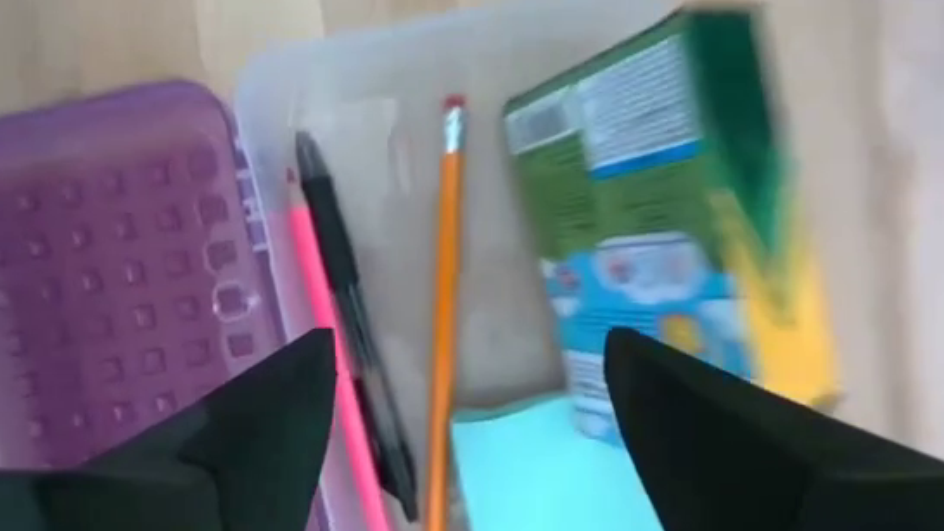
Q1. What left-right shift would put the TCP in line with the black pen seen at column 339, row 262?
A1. 38 mm left

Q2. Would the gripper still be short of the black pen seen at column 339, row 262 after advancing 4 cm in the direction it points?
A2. yep

